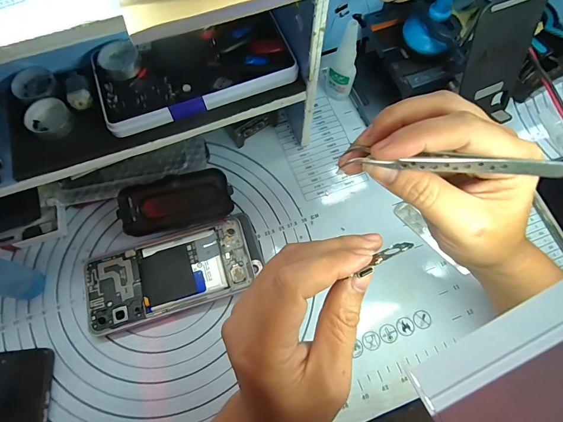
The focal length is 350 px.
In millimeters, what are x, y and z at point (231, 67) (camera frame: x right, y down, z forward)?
(-43, -123, 296)

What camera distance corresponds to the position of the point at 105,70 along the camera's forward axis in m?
0.299

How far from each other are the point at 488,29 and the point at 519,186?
0.521 ft

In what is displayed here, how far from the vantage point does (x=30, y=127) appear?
28.5cm

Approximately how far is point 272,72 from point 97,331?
0.925ft

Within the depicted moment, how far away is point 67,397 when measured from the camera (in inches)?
11.99

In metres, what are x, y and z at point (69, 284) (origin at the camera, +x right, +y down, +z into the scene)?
(-0.211, 0.073, 0.344)

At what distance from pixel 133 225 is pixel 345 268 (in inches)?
9.98

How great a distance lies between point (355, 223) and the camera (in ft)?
1.191

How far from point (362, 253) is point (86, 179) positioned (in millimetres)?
314

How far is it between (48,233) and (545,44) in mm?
581

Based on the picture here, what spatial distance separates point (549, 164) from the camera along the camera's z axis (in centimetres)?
17.3

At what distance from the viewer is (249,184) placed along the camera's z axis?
383 mm

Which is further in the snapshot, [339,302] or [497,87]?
[497,87]

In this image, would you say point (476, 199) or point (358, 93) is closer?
point (476, 199)

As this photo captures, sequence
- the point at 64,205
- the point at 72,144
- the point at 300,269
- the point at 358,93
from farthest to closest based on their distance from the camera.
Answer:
the point at 358,93, the point at 64,205, the point at 72,144, the point at 300,269

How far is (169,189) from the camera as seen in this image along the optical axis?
0.362 m

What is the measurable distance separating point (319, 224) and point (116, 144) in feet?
0.679

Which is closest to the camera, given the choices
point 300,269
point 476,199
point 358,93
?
point 300,269

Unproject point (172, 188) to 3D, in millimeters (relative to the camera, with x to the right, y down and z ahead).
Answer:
(-115, -24, 362)

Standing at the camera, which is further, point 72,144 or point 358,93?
point 358,93

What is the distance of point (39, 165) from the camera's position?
28.9cm

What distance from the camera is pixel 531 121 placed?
412 mm
